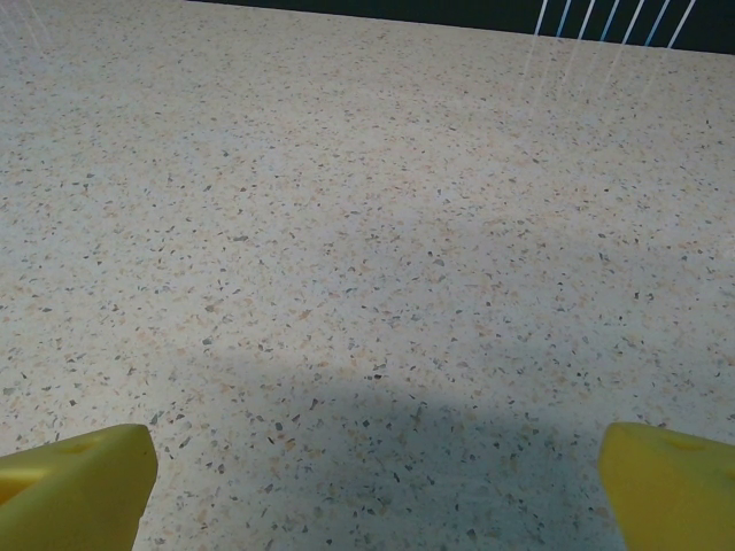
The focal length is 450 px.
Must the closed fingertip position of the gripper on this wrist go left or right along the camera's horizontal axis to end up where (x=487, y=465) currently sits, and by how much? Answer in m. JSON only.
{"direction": "right", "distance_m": 0.042}

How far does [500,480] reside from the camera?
0.524 ft

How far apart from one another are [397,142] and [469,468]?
7.85 inches

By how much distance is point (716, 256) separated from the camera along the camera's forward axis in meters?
0.229

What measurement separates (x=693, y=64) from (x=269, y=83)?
0.338 metres

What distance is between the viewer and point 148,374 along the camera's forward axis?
18.3 centimetres

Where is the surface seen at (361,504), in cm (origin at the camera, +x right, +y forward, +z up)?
(-0.3, 15.4, -7.7)

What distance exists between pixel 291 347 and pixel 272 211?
0.282 ft

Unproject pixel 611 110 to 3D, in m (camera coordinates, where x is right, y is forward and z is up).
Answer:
(0.171, 0.315, 0.120)

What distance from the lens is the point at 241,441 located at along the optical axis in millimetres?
167

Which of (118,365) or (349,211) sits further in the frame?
(349,211)

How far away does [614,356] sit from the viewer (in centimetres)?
19.2

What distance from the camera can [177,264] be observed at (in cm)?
21.9

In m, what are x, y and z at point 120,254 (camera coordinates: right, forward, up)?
(-0.124, 0.223, 0.013)

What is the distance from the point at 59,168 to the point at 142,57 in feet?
0.451

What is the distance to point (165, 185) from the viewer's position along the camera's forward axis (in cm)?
25.6

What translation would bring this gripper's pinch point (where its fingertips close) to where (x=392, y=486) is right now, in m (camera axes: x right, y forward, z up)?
(0.007, 0.065, -0.038)

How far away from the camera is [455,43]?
14.78 inches

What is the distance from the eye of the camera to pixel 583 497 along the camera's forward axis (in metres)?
0.156

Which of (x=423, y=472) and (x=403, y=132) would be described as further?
(x=403, y=132)

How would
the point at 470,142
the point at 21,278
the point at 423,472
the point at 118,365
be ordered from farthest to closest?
the point at 470,142 > the point at 21,278 > the point at 118,365 > the point at 423,472

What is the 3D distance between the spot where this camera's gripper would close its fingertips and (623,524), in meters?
0.051

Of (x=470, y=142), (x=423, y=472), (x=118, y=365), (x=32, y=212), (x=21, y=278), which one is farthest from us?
(x=470, y=142)

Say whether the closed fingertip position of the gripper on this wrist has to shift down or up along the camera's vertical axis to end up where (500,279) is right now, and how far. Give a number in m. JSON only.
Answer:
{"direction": "up", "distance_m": 0.035}

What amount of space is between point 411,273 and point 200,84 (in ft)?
0.749

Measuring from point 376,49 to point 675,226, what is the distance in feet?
0.842

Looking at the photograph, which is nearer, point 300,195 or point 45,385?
point 45,385
